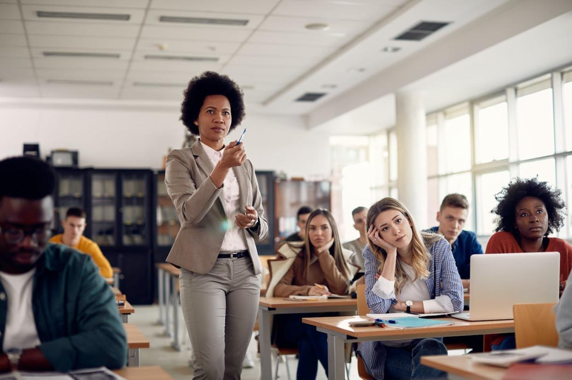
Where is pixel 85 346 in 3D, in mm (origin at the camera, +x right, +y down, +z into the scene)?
(-458, 358, 1448)

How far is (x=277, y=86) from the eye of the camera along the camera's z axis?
9609 mm

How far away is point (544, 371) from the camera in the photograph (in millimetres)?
1429

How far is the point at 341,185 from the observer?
11.9 m

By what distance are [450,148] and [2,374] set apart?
8.86m

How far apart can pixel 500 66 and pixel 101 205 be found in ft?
21.2

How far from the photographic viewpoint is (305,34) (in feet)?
22.9

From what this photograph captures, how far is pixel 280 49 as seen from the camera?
7.57m

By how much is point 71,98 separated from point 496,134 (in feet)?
21.6

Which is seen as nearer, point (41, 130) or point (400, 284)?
point (400, 284)

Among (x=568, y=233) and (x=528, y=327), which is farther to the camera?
(x=568, y=233)

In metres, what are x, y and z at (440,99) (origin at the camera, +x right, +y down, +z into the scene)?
(2.16, -1.26, 8.86)

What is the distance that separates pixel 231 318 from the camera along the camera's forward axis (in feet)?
8.38

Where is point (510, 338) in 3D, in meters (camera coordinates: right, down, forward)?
(1.03, 0.68, 2.90)

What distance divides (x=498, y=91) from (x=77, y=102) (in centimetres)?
654

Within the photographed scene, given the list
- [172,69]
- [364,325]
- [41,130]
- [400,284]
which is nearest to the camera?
[364,325]

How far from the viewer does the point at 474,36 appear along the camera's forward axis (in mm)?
6613

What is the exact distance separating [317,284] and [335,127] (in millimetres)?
7522

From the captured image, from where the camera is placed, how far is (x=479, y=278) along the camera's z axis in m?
2.64

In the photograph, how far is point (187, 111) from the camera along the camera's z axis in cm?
283

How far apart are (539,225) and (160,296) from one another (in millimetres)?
5631

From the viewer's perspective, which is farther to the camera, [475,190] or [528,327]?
[475,190]

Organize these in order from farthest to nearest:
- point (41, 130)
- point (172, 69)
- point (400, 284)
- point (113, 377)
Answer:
point (41, 130) → point (172, 69) → point (400, 284) → point (113, 377)
